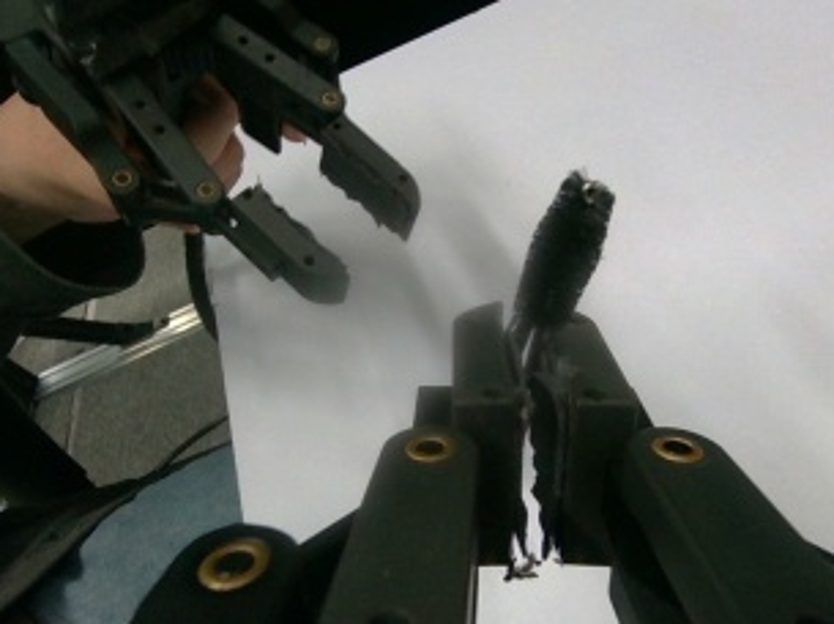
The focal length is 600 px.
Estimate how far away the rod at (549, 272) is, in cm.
9.1
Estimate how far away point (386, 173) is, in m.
0.193
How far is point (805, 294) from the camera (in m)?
0.234
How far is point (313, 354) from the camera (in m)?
0.292
